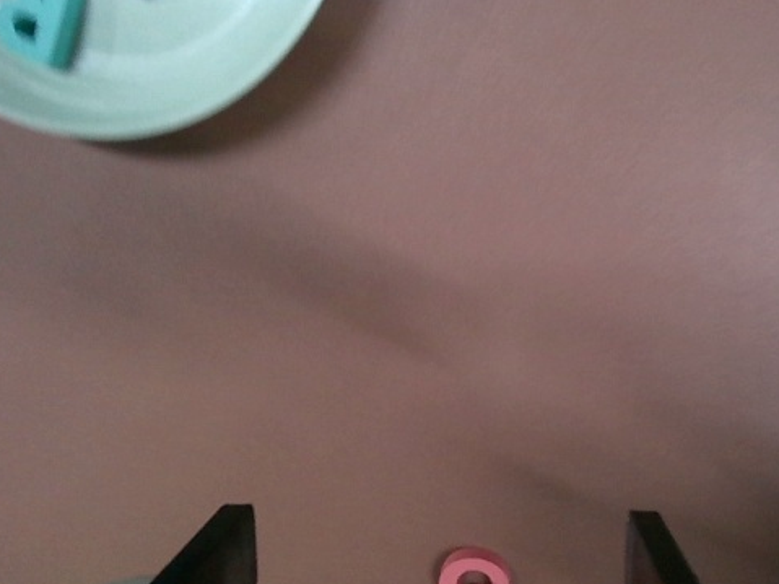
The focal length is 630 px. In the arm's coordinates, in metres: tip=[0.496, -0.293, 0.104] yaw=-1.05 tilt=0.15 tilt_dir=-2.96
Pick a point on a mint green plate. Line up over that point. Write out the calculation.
Mint green plate: pixel (168, 56)
Where the gripper would land: (470, 388)
Error right in the image ≈ -0.110 m
Error up in the image ≈ 0.138 m
Image right, in the arm's axes = (cos(yaw), sin(yaw)) = (cos(-1.05), sin(-1.05)) = (0.498, -0.867)
Image up, in the arm's axes = (-sin(yaw), cos(yaw)) = (0.867, 0.498)
Move = error right × image right + error up × image up = -0.110 × (0.498, -0.867) + 0.138 × (0.867, 0.498) = (0.065, 0.164) m
Target = tip + move = (0.496, -0.293) + (0.065, 0.164) = (0.561, -0.129) m
Length of the move = √(0.065² + 0.164²) = 0.176 m
Already lined up (within 0.02 m)? 0.176 ≥ 0.02, so no
